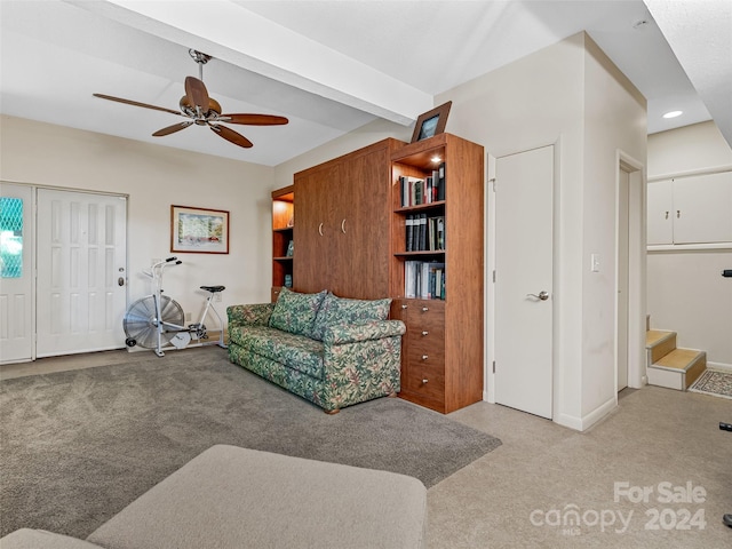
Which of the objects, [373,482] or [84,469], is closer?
[373,482]

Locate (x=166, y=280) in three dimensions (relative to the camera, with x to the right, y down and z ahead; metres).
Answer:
(-2.75, 0.09, 5.14)

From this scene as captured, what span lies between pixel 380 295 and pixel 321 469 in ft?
7.30

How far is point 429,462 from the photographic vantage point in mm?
2043

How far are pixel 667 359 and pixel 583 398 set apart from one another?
199 centimetres

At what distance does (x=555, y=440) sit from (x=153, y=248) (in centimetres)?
507

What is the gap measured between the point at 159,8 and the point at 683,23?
2536 mm

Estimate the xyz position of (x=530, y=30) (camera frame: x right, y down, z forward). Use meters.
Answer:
(1.11, -1.65, 2.53)

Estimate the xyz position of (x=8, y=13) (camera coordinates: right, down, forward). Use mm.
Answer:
(-2309, -1688, 2412)

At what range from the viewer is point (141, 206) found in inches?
195

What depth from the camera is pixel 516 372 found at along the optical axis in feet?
9.41

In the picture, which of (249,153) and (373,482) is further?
(249,153)

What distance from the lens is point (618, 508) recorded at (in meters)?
1.70

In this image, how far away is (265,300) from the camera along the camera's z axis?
6184mm

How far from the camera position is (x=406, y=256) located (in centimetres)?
340

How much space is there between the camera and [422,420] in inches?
103

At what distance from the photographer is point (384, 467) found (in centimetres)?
200

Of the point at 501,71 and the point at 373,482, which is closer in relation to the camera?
the point at 373,482

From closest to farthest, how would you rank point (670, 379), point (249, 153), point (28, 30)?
point (28, 30) → point (670, 379) → point (249, 153)

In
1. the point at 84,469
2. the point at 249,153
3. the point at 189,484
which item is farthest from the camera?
the point at 249,153

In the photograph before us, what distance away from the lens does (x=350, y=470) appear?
1126 mm

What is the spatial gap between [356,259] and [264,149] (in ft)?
8.82

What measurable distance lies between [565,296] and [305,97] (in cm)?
290
